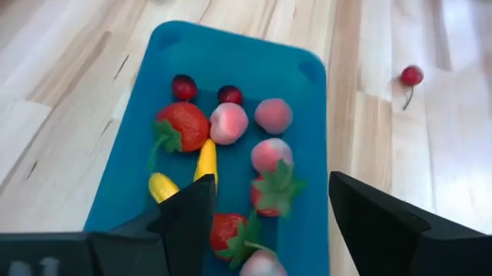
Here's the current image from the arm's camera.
> Left or right: which way must the jaws travel to line up with the red berry at [185, 89]?
left
> How far is the produce at [227, 118] displaced sideways from the gripper fingers?
left: 2.7 cm
> Across and up/down, how far is the strawberry at [275, 187] from where the TCP is pointing?
right: 0.8 cm, down: 3.3 cm
> distance camera the red berry at [185, 89]
approximately 20.8 cm
